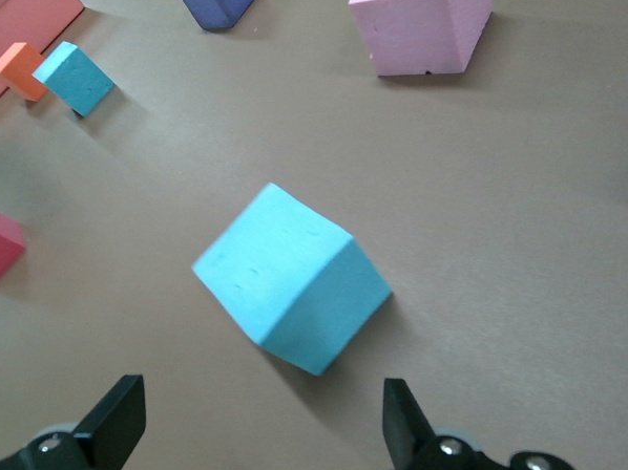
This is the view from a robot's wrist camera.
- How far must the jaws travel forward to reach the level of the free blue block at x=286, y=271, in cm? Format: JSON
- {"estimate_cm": 2}
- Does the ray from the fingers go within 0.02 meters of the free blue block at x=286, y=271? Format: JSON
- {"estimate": false}
